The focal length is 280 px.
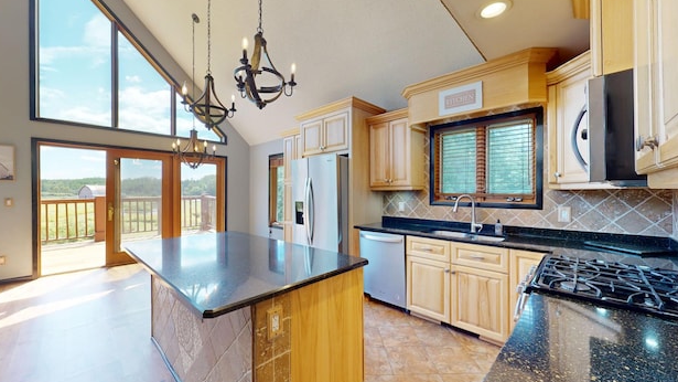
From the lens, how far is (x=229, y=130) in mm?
5924

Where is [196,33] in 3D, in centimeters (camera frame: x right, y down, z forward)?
(-218, -241, 421)

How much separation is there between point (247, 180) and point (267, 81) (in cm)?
264

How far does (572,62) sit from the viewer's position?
196 centimetres

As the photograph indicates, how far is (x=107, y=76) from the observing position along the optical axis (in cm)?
453

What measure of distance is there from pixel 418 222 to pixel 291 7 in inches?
112

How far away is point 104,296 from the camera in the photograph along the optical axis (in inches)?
131

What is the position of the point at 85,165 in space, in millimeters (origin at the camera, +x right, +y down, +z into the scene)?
(-4271, -437, 4614)

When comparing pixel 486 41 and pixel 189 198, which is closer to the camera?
pixel 486 41

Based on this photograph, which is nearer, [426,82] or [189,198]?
[426,82]

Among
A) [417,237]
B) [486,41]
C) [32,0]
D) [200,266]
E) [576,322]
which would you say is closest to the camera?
[576,322]

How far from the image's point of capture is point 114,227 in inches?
180

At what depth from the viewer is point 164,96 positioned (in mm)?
5117

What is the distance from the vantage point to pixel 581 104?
6.50ft

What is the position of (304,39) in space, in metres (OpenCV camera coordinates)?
(-0.42, -1.83, 3.33)

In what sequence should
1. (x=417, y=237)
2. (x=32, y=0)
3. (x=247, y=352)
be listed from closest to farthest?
(x=247, y=352), (x=417, y=237), (x=32, y=0)

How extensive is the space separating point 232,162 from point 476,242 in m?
5.14

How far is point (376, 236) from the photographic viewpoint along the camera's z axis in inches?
117

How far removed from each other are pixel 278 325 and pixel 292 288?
0.18 m

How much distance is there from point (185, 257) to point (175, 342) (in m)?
0.67

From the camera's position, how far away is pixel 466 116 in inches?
103

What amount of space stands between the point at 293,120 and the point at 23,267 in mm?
4381

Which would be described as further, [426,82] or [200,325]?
[426,82]
